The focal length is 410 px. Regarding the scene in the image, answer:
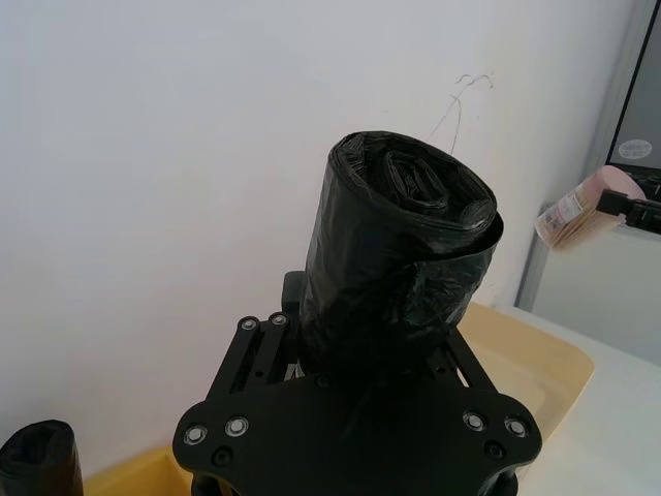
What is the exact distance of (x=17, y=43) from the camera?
222mm

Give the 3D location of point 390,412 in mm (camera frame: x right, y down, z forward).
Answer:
(17, 44, 109)

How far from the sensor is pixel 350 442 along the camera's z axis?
0.10 m

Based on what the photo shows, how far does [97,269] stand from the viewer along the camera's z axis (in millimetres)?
282

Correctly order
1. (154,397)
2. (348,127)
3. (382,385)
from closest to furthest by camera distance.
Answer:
(382,385) → (154,397) → (348,127)

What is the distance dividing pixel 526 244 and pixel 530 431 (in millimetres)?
1009

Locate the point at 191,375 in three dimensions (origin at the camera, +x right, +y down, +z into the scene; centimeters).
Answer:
(-12.7, 11.7, 37.4)

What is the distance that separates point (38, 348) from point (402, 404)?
26.4 centimetres

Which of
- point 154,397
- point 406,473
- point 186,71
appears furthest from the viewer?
point 154,397

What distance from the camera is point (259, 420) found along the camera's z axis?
107mm

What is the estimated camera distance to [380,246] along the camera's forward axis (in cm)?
9.7

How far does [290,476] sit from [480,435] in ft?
0.16

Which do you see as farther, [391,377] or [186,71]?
[186,71]

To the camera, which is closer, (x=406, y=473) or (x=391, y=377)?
(x=406, y=473)

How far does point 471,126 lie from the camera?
65.0cm

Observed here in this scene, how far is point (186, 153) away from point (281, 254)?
0.15 meters

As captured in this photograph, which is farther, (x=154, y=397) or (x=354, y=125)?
(x=354, y=125)

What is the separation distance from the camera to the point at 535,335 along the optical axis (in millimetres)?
651

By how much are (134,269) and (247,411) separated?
233 millimetres

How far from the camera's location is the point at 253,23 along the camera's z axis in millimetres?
322

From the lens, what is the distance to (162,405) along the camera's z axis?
35.7 centimetres

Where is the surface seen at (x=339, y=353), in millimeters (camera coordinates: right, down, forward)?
(3, 32, 123)

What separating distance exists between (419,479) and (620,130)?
4.574 feet
